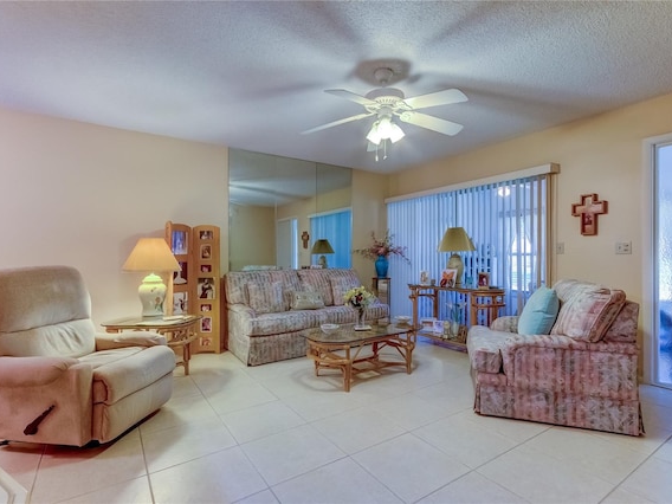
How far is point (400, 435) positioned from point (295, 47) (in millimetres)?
2541

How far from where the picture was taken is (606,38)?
2171 mm

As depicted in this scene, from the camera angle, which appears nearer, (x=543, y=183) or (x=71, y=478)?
(x=71, y=478)

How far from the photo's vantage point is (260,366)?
143 inches

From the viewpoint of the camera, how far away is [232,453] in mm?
2052

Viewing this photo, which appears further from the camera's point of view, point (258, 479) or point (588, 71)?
point (588, 71)

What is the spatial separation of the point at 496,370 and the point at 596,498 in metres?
0.89

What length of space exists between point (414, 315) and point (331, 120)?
2.70 metres

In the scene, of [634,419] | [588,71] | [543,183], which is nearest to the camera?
[634,419]

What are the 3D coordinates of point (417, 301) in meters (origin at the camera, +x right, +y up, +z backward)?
(1.11, -0.67, -4.87)

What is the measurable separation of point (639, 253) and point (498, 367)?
6.07 ft

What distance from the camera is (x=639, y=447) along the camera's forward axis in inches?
80.1

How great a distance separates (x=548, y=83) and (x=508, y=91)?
0.28 meters

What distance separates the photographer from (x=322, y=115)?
3.40 metres

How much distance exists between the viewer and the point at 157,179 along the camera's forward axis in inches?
160

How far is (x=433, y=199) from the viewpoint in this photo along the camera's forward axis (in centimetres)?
505

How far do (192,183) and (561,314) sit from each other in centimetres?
397

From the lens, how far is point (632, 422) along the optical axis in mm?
2164

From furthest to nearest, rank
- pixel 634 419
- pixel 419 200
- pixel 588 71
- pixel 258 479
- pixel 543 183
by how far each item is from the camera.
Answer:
pixel 419 200, pixel 543 183, pixel 588 71, pixel 634 419, pixel 258 479

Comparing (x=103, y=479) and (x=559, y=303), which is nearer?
(x=103, y=479)

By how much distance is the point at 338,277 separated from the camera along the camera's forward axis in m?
5.02

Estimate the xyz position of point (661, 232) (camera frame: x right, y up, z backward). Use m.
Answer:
(2.80, 0.17, -3.01)

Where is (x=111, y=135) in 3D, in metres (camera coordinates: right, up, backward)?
(-2.33, 1.22, -3.80)
